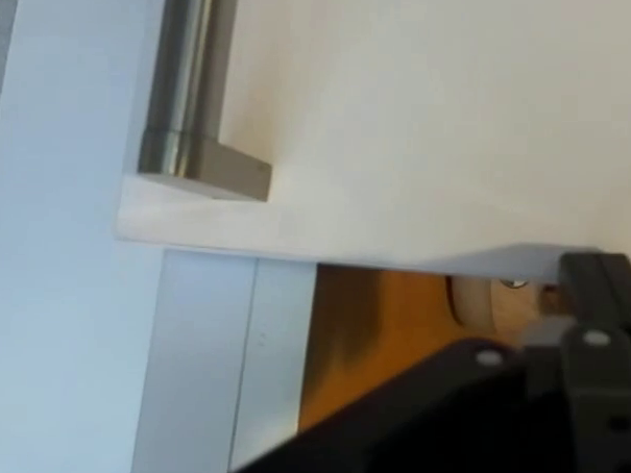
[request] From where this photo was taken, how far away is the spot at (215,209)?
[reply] It's about 20.0 cm away.
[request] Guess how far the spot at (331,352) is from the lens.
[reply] Somewhere near 21.8 cm.
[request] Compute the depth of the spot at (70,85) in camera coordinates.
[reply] Around 65.0 cm.
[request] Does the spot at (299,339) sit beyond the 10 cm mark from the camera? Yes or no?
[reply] Yes.
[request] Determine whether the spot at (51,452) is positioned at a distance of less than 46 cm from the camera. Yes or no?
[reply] No.
